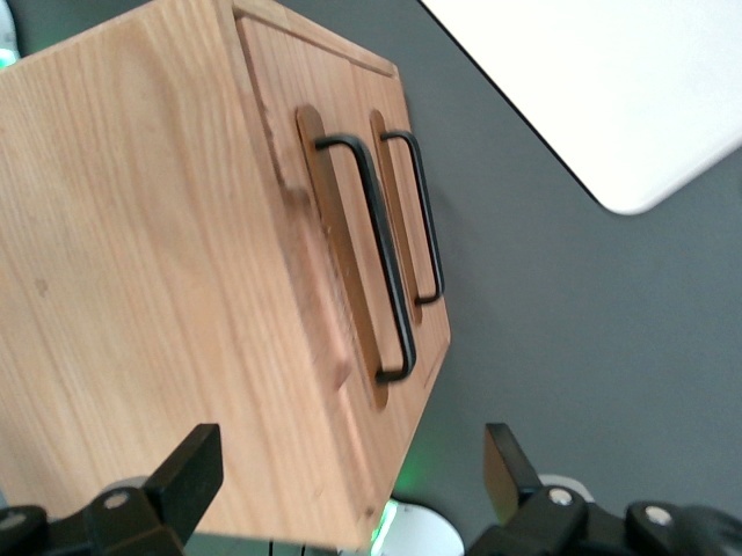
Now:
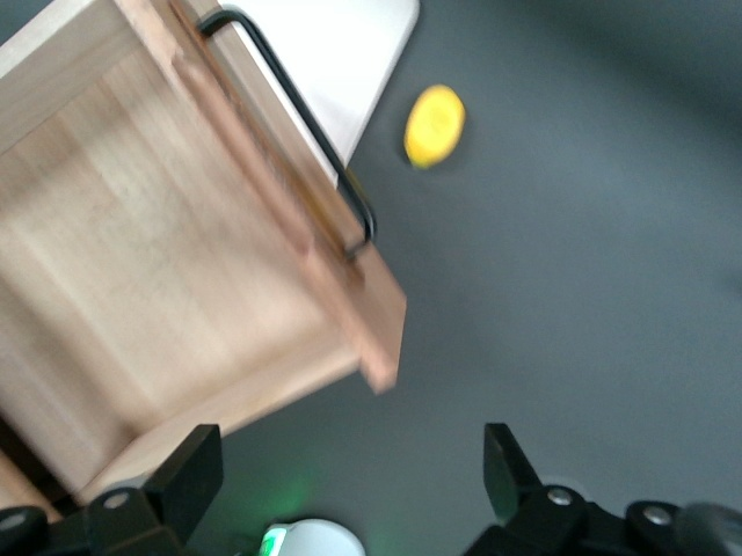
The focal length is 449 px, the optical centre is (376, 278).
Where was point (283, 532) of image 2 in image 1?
[394, 508]
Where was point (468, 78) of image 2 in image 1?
out of view
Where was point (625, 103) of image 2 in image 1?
out of view
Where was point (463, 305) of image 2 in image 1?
[720, 380]
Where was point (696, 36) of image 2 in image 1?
out of view
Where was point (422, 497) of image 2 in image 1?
hidden
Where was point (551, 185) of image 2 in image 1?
out of view
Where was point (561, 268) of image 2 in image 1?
out of view
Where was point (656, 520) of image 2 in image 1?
on the gripper
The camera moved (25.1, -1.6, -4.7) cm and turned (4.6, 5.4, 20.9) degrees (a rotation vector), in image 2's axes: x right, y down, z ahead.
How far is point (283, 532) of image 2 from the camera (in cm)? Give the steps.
Same point in image 1: (394, 508)
Lens distortion: small
Without the rotation = (394, 508) rotated by (-4.6, -5.4, -20.9) degrees = (443, 538)
Disparity in x = 443 - 283 = 160 px
Pixels from centre = 443 - 376 = 67 px
Depth = (focal length * move right - pixels from centre * move ahead) / disparity = (449 * 25.1 - 67 * (-4.7)) / 160 = (11269.9 - (-314.9)) / 160 = 11584.8 / 160 = 72.4 cm
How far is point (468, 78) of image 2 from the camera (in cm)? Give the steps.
Same point in image 1: out of view, so can't triangulate
Depth by eye: about 49.1 cm
